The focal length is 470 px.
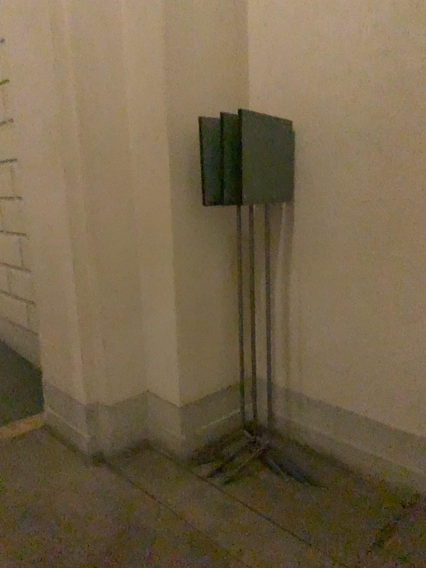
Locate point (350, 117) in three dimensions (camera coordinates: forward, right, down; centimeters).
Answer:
(218, 64, -74)

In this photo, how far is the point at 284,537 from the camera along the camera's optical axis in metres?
2.00

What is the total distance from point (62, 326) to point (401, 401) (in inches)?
72.6

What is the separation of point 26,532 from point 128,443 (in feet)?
2.34

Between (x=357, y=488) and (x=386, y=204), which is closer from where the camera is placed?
(x=386, y=204)

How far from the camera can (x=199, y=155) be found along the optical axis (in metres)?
2.33

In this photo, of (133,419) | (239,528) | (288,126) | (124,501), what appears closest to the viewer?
(239,528)

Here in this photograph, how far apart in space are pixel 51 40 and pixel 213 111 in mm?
854

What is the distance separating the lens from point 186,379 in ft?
8.46

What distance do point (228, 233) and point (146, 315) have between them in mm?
647

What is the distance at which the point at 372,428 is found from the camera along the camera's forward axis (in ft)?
7.75

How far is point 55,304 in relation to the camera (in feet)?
8.86

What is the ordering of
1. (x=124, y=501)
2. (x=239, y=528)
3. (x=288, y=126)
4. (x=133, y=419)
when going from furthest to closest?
1. (x=133, y=419)
2. (x=288, y=126)
3. (x=124, y=501)
4. (x=239, y=528)

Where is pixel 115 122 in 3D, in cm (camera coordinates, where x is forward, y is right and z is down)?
(240, -50, -80)

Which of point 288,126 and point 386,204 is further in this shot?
point 288,126

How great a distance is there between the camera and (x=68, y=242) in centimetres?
243

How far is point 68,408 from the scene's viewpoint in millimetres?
2746

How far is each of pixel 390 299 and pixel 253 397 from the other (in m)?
1.14

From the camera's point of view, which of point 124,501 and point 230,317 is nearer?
point 124,501

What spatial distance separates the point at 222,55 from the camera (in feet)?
7.99

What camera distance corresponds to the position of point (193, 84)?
92.3 inches

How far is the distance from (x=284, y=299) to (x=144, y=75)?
1385mm

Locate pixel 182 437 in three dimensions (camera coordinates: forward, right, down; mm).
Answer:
(2600, -167, 883)
